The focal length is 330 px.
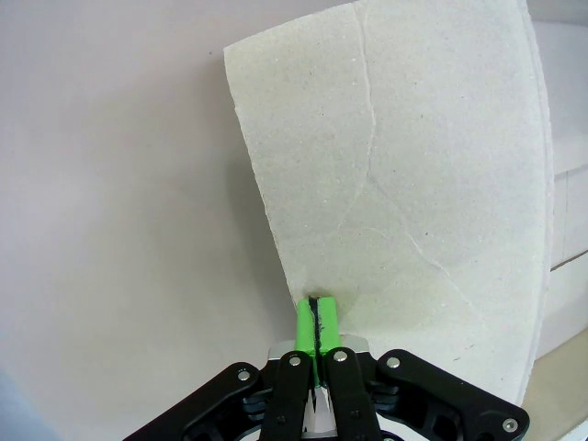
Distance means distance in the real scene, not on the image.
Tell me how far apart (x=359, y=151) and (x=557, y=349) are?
0.364 m

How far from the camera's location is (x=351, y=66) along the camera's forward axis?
11.8 centimetres

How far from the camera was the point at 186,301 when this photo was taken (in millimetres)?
224

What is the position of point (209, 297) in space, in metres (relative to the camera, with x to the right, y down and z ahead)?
(-0.058, 0.051, 0.224)

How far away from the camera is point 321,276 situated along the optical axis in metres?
0.152

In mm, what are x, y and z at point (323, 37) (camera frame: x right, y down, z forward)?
(12, -73, 116)

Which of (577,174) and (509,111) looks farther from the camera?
(577,174)

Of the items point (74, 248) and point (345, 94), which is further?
point (74, 248)

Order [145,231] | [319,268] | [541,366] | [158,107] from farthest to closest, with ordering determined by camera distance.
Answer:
1. [541,366]
2. [145,231]
3. [158,107]
4. [319,268]

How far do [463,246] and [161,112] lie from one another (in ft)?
0.590

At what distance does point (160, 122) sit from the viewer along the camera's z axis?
0.606 feet

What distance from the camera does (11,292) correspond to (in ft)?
0.705

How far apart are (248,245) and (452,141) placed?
13.9 cm

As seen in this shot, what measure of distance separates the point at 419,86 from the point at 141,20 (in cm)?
16.6

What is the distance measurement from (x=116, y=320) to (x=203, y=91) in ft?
0.592

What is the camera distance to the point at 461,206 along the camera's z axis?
0.422 ft

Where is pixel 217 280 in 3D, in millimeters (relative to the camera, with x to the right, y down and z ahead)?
(-51, 38, 220)

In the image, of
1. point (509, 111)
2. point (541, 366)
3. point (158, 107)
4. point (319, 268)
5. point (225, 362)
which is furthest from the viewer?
point (541, 366)

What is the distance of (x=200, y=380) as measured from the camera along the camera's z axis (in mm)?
249

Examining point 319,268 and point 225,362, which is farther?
point 225,362

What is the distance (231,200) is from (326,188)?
0.084 metres

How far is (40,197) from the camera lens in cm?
19.2

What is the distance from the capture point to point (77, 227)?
20.1cm
